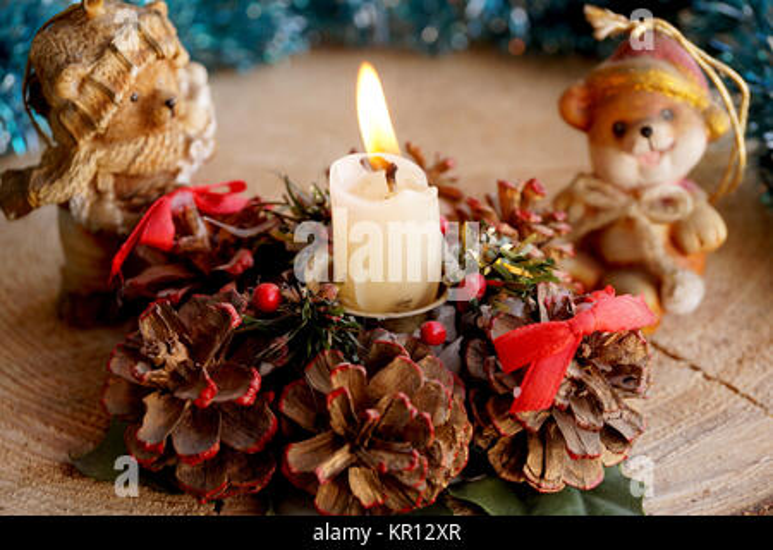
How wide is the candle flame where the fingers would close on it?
Close to 0.8 cm.
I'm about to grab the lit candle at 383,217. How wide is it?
About 2.5 cm.
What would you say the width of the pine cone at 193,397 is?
The pine cone at 193,397: about 3.4 cm.
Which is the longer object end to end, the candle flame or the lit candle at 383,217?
The lit candle, I'd say.
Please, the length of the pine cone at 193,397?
I'd guess 4.8 cm.
